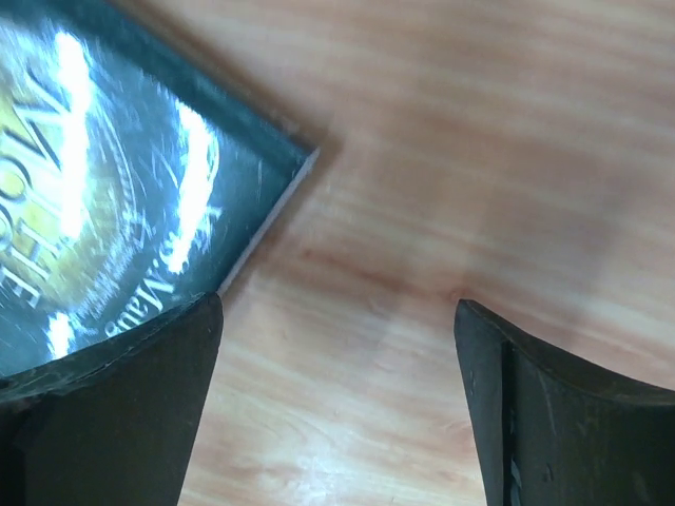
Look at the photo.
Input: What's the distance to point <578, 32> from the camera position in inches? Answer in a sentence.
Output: In camera coordinates, point <578, 32> has a depth of 5.0 inches.
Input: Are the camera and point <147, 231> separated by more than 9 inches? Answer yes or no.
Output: no
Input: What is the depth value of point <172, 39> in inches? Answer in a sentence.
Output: The camera depth at point <172, 39> is 5.9 inches.
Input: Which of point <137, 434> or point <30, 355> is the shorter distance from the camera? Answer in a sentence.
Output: Of point <137, 434> and point <30, 355>, the camera is closer to point <137, 434>.
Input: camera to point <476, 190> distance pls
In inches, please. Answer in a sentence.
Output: In camera coordinates, point <476, 190> has a depth of 5.7 inches.
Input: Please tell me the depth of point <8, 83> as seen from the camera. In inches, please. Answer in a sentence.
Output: From the viewpoint of this photo, point <8, 83> is 5.6 inches away.
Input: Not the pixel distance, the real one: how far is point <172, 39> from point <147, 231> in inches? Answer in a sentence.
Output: The straight-line distance between point <172, 39> and point <147, 231> is 2.5 inches.
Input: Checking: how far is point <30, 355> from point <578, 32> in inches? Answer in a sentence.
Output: The direct distance between point <30, 355> and point <578, 32> works out to 8.7 inches.
